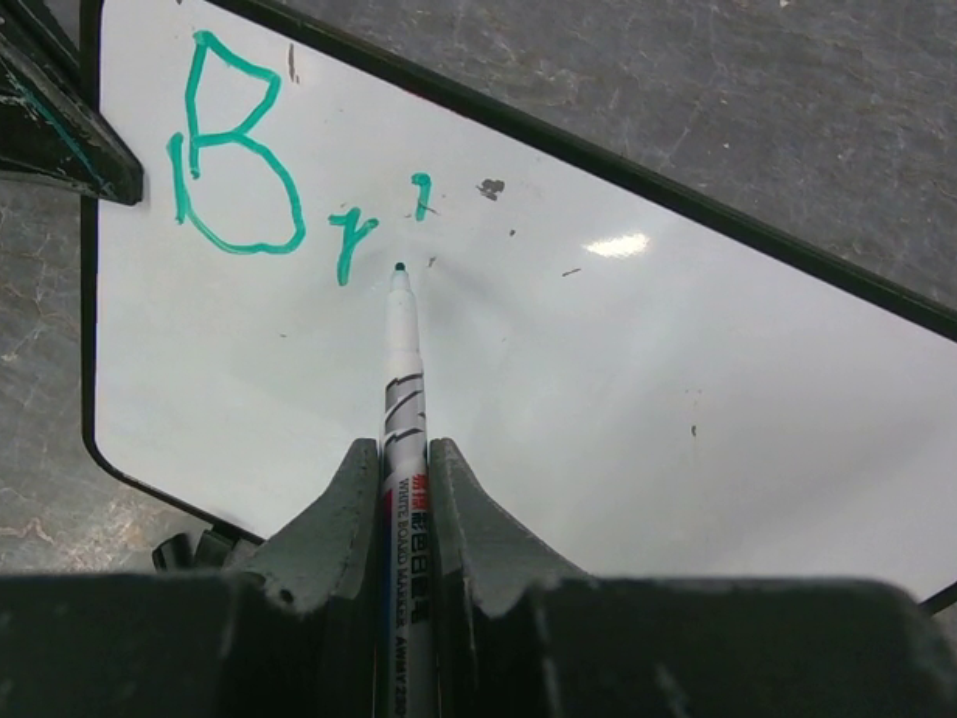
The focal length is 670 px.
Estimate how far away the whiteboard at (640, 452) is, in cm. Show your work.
Actual size: about 28.8 cm
Edge pixels: (99, 209), (943, 588)
Size in the image = sqrt((943 - 99)^2 + (588 - 209)^2) = 925 px
Depth = focal length * actual size / size in the image = 670 * 28.8 / 925 = 20.9 cm
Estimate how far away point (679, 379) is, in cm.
18.9
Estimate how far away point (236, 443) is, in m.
0.258
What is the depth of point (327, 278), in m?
0.202
